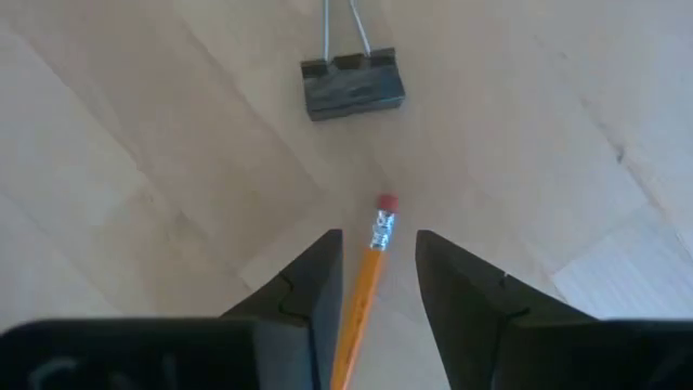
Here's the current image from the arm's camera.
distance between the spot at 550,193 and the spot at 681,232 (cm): 5.7
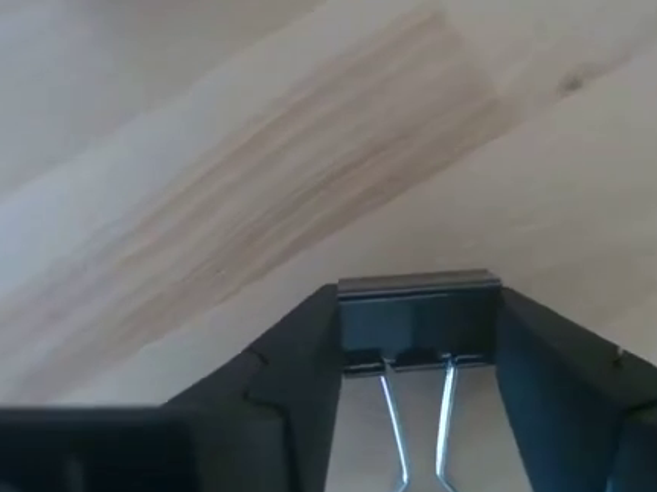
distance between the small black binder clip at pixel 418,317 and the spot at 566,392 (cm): 3.1
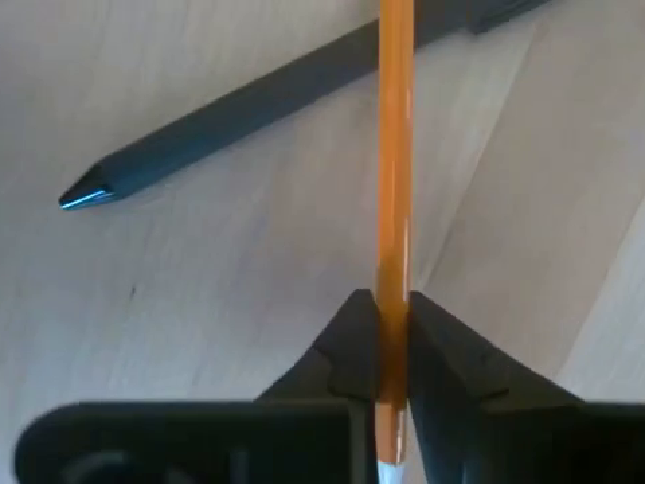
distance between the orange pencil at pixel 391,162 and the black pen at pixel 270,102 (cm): 3.3
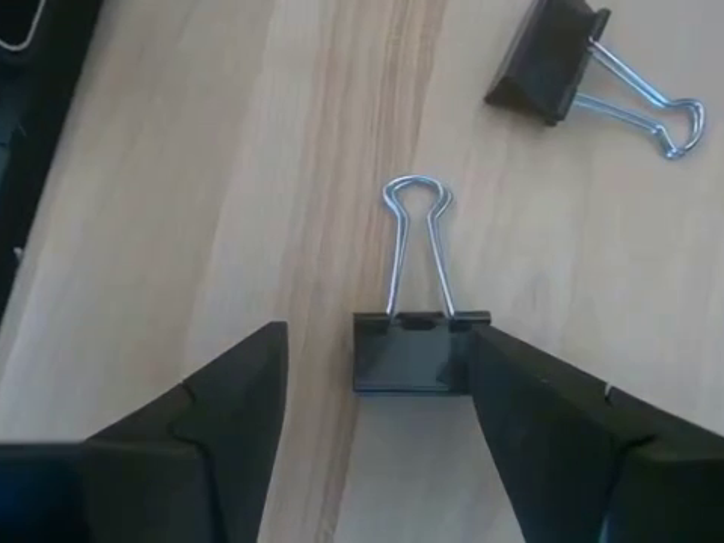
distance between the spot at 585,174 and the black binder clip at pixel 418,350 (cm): 6.6
